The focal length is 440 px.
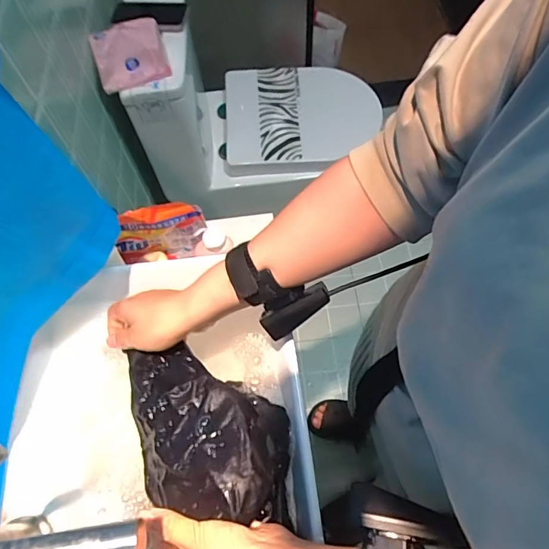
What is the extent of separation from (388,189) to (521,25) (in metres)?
0.138

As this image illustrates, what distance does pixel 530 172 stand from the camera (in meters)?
0.194

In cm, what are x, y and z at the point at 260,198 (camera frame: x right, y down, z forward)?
(-3.7, -20.6, 120.4)

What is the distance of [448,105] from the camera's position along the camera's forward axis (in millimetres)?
263

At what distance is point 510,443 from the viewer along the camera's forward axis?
20.4 centimetres

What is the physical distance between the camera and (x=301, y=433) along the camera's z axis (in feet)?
1.428

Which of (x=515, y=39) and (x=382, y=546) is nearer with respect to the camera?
(x=515, y=39)

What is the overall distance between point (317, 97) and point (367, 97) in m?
0.138

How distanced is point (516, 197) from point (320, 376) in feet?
3.835

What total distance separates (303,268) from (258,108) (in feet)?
3.097

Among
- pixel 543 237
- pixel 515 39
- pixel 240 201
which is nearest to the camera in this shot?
pixel 543 237

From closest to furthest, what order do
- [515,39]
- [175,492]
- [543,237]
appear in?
[543,237] → [515,39] → [175,492]

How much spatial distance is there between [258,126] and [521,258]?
1.087 m

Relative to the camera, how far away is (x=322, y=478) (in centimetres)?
114.7

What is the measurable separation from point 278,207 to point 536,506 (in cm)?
107.6

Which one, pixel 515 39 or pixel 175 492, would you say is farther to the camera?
pixel 175 492

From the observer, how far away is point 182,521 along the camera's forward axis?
35.4 cm

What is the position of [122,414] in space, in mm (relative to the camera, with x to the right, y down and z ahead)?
(-163, 150, 474)

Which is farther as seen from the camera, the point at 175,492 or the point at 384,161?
the point at 175,492

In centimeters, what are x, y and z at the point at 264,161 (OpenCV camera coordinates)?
(-2.4, -28.5, 112.6)

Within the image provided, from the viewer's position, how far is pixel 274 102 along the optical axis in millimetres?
1211

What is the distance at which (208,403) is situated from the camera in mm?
413

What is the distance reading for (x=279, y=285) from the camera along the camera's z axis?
38.7 cm
